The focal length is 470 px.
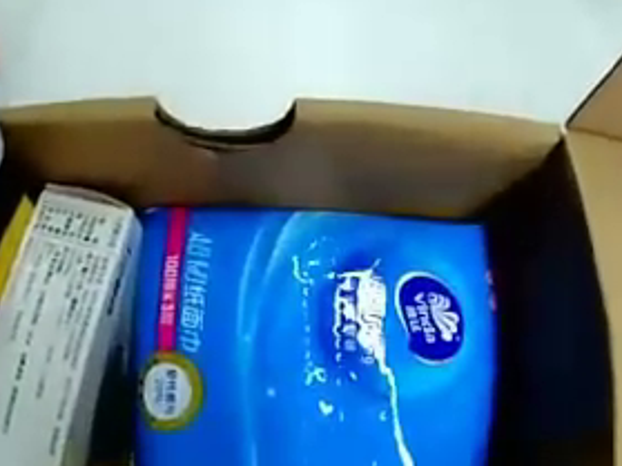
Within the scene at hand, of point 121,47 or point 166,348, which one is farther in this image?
point 121,47

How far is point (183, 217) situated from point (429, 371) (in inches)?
2.82

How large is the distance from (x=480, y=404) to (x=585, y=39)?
0.871 ft

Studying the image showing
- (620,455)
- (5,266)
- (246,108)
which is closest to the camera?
(620,455)

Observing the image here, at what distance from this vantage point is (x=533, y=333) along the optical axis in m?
0.106

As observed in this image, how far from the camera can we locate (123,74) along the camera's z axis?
202 millimetres

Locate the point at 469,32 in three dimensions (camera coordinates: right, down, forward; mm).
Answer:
(89, -113, 236)

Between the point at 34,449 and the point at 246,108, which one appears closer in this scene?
the point at 34,449

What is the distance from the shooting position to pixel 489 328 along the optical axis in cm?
11.4

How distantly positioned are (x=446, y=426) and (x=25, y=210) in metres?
0.116

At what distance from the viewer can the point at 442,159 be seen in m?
0.103

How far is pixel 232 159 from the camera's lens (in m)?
0.102

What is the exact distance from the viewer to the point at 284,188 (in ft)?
0.366

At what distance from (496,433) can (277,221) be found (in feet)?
0.257

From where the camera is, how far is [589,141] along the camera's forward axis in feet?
0.322

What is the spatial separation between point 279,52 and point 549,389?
0.184 meters

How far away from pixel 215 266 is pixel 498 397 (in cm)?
7.9

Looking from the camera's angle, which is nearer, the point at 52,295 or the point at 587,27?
the point at 52,295

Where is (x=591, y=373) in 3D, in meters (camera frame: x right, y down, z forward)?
(0.060, 0.029, 0.084)

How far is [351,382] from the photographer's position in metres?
0.104

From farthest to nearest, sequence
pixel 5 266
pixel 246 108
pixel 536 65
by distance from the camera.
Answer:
pixel 536 65
pixel 246 108
pixel 5 266

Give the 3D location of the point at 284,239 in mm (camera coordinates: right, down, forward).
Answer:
(-7, 2, 115)

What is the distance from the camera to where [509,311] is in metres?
0.117
